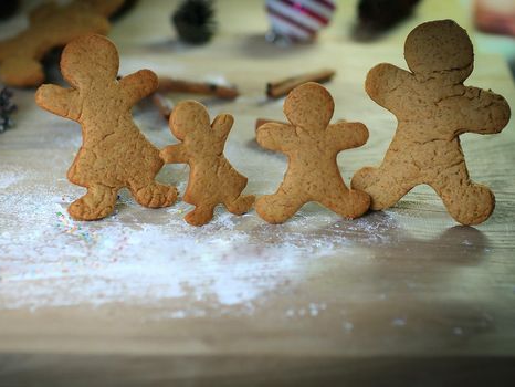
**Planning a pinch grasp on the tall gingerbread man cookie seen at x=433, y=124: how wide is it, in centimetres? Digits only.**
8.8

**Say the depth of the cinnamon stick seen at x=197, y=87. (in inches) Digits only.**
38.3

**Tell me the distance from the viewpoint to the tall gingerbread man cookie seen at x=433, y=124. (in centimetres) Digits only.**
77.9

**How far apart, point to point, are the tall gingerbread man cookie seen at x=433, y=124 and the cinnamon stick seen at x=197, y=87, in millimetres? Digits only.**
246

